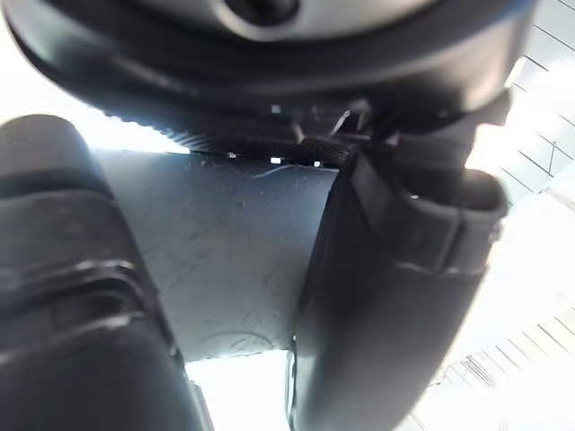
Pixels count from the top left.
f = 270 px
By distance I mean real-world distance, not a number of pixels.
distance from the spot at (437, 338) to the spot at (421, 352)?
0.5 cm
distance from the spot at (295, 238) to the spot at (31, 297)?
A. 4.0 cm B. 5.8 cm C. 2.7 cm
B
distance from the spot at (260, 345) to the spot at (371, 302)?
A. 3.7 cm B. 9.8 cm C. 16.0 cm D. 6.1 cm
A
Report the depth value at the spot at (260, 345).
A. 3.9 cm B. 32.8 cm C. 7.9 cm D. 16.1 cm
C
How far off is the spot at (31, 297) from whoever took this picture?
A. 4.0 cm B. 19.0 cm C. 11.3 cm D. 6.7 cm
A
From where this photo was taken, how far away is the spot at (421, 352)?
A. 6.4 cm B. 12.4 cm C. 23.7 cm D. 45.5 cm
A
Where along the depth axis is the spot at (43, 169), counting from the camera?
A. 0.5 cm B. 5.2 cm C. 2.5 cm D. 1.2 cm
B
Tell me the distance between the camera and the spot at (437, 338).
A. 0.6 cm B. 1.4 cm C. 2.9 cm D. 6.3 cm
D
